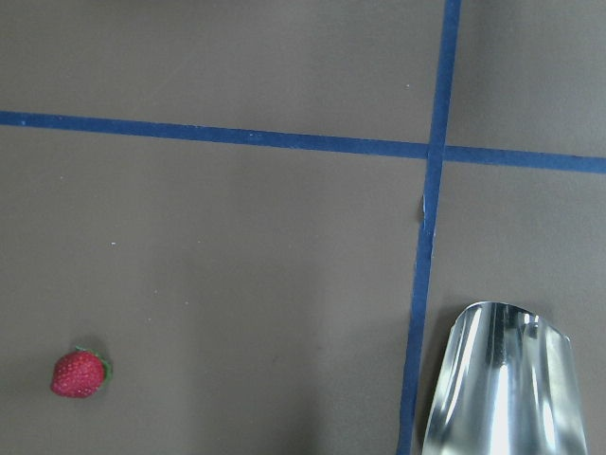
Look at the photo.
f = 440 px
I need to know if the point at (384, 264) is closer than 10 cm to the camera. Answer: no
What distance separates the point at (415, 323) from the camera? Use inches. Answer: 11.4 in from the camera.
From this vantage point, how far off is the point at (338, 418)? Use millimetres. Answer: I'd estimate 298 mm.
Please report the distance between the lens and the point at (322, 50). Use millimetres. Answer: 287 mm from the camera.
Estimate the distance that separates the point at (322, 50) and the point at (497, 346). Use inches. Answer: Best guess: 8.7 in.
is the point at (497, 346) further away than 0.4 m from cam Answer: no
